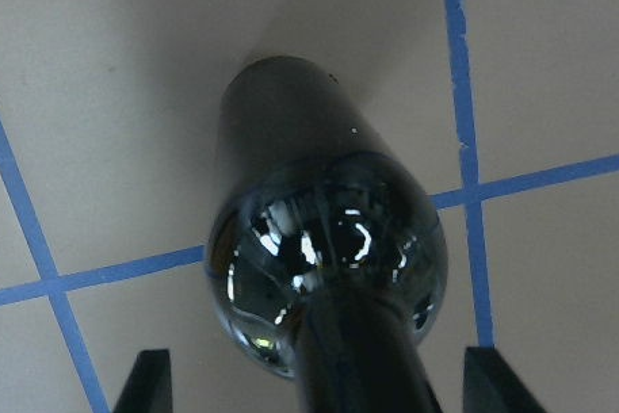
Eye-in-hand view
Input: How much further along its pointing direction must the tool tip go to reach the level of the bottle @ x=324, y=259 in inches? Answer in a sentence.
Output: Along the gripper's pointing direction, the bottle @ x=324, y=259 lies ahead of the fingertips by 0.3 in.
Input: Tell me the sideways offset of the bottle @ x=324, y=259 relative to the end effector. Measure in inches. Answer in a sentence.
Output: Measured sideways from the fingers, the position of the bottle @ x=324, y=259 is 0.1 in to the right.
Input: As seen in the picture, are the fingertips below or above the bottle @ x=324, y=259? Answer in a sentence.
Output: The fingertips appear below the bottle @ x=324, y=259 in the picture.
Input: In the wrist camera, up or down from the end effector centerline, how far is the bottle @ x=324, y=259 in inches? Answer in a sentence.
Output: The up/down offset of the bottle @ x=324, y=259 from the tool axis, in the gripper frame, is 1.1 in up.
